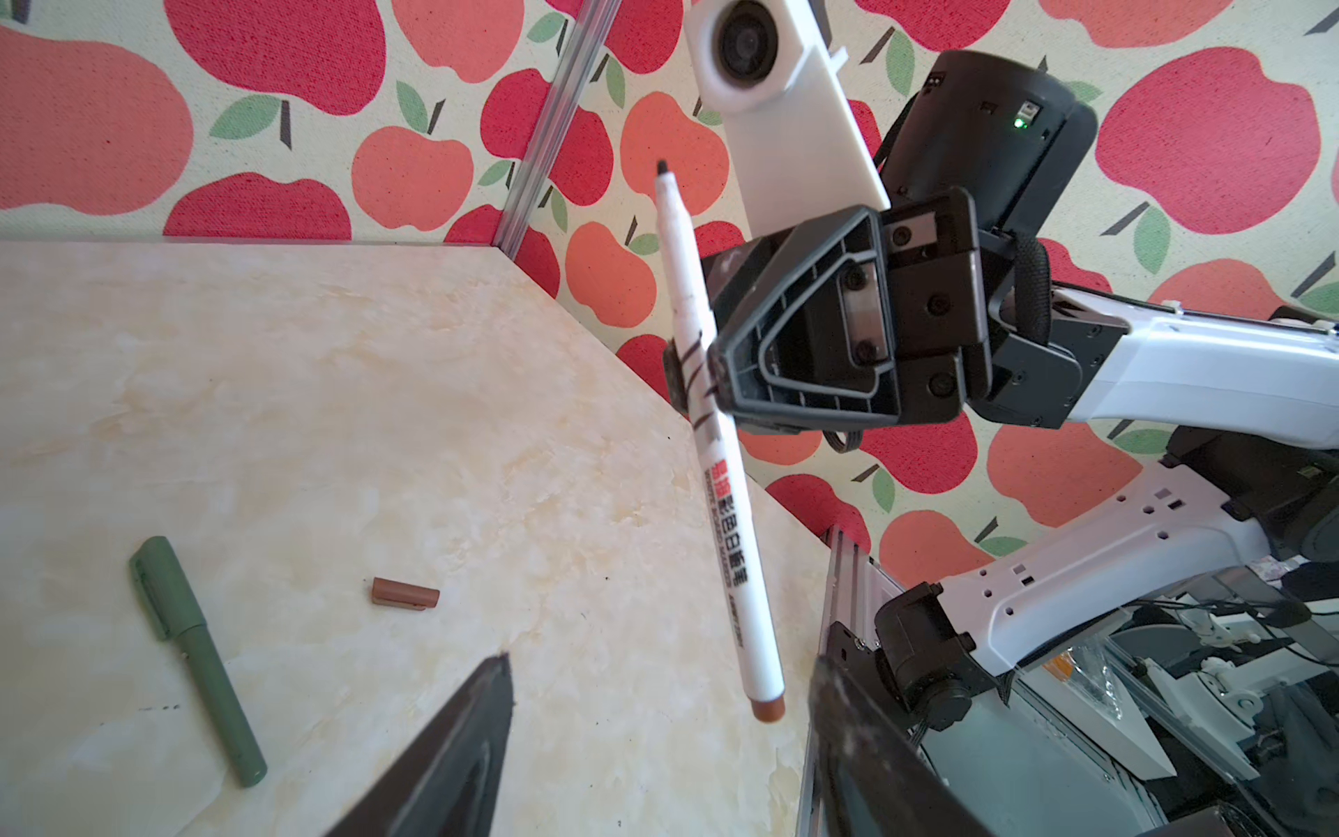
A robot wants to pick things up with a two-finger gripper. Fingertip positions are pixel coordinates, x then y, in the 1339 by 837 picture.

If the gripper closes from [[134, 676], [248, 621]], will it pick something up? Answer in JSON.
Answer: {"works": true}

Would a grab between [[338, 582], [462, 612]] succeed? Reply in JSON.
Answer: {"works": true}

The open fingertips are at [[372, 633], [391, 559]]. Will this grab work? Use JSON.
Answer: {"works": true}

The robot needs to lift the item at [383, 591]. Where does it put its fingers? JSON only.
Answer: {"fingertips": [[396, 621], [409, 576]]}

